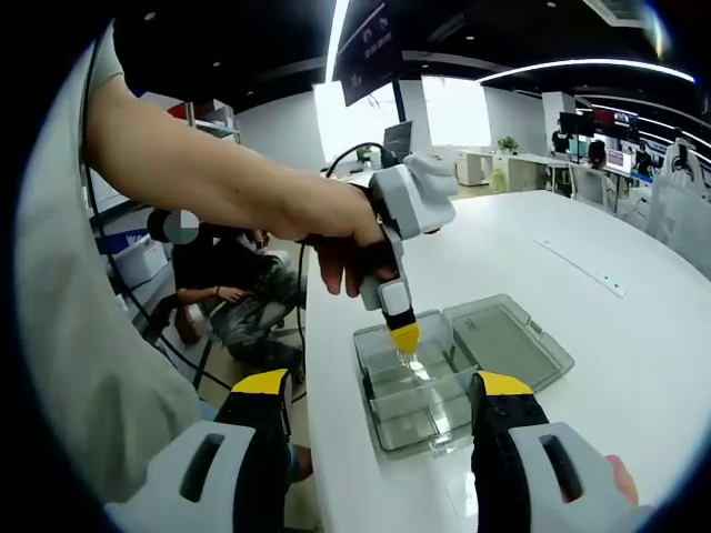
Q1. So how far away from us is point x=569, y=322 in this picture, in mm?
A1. It's 268 mm away.

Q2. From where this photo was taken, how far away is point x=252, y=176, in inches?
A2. Point x=252, y=176 sits about 5.9 in away.

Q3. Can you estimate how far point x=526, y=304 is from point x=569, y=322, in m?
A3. Close to 0.086 m.

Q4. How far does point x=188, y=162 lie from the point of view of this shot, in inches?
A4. Somewhere near 4.7 in.

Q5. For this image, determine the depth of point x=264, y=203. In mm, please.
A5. That's 162 mm.

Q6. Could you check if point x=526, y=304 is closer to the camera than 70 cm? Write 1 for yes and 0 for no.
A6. 1

